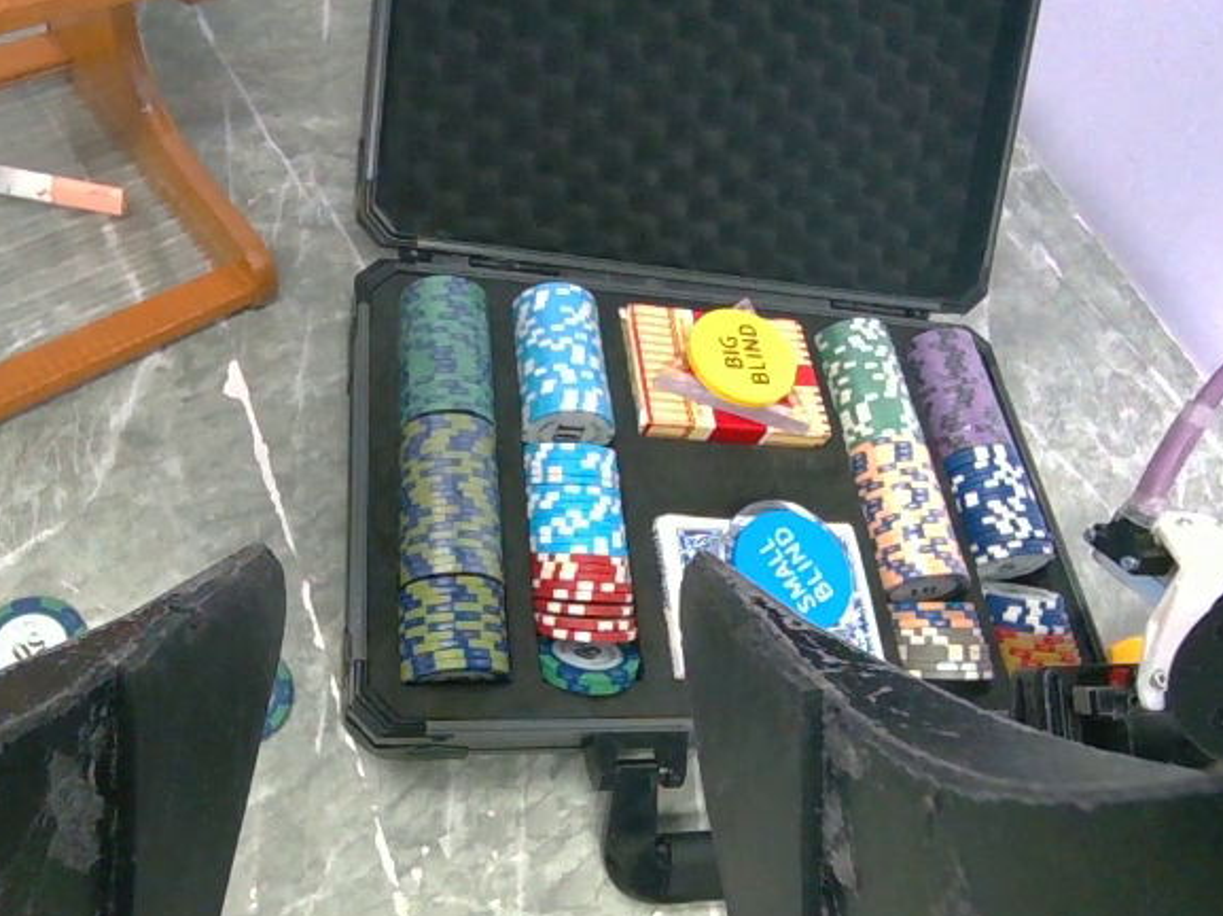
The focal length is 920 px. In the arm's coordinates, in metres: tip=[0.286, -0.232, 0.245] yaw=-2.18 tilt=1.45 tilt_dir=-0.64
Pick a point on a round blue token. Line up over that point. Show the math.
Round blue token: pixel (791, 558)
Spot straight below the gripper: (329, 821)
Error right in the image ≈ 0.160 m
Error up in the image ≈ 0.094 m
Image right, in the arm's axes = (cos(yaw), sin(yaw)) = (cos(-2.18), sin(-2.18)) = (-0.572, -0.820)
Image up, in the arm's axes = (-sin(yaw), cos(yaw)) = (0.820, -0.572)
Move = error right × image right + error up × image up = 0.160 × (-0.572, -0.820) + 0.094 × (0.820, -0.572) = (-0.014, -0.185) m
Goal = tip + move = (0.286, -0.232) + (-0.014, -0.185) = (0.272, -0.417) m
Length of the move = √((-0.014)² + (-0.185)²) = 0.186 m
Lined up to begin with (within 0.02 m)? 0.186 ≥ 0.02, so no
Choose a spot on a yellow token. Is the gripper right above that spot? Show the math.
Yellow token: pixel (740, 357)
Spot straight below the gripper: (329, 821)
Error right in the image ≈ 0.148 m
Error up in the image ≈ 0.187 m
Image right, in the arm's axes = (cos(yaw), sin(yaw)) = (cos(-2.18), sin(-2.18)) = (-0.572, -0.820)
Image up, in the arm's axes = (-sin(yaw), cos(yaw)) = (0.820, -0.572)
Move = error right × image right + error up × image up = 0.148 × (-0.572, -0.820) + 0.187 × (0.820, -0.572) = (0.069, -0.228) m
Goal = tip + move = (0.286, -0.232) + (0.069, -0.228) = (0.355, -0.460) m
Length of the move = √(0.069² + (-0.228)²) = 0.238 m
Lined up (within 0.02 m)? 0.238 ≥ 0.02, so no
